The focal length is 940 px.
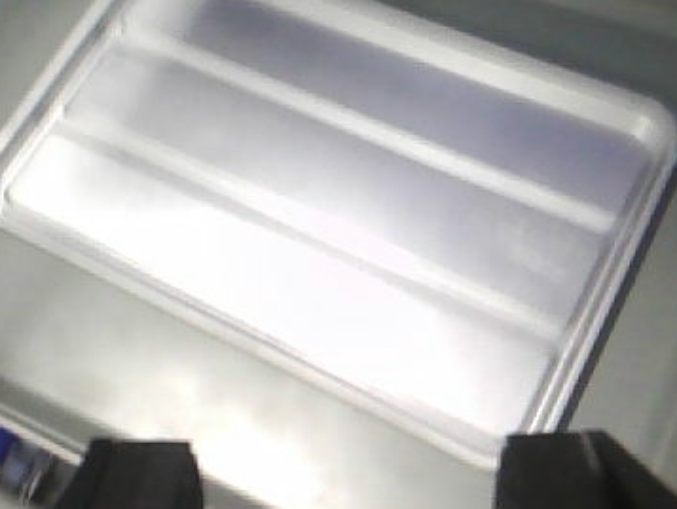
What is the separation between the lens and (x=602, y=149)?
0.34 meters

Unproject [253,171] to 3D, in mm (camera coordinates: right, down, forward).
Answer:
(-33, -32, 357)

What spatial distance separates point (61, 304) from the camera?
1.113ft

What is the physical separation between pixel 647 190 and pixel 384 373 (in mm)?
113

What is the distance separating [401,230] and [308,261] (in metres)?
0.04

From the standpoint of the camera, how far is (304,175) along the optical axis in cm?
35.4

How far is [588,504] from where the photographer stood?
0.319 ft

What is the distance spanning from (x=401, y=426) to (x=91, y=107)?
0.580 ft

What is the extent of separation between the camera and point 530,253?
328mm

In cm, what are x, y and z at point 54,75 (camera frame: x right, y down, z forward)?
(-11.5, -7.3, 37.9)

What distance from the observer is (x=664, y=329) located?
1.023ft

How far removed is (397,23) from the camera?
377 mm

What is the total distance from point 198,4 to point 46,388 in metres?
0.17

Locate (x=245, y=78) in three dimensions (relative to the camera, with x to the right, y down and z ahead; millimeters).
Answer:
(-37, -71, 376)

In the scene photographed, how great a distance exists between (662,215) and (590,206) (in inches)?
0.95

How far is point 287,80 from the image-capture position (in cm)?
37.3

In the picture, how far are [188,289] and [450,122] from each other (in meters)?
0.12

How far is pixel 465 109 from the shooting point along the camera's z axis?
0.36 metres
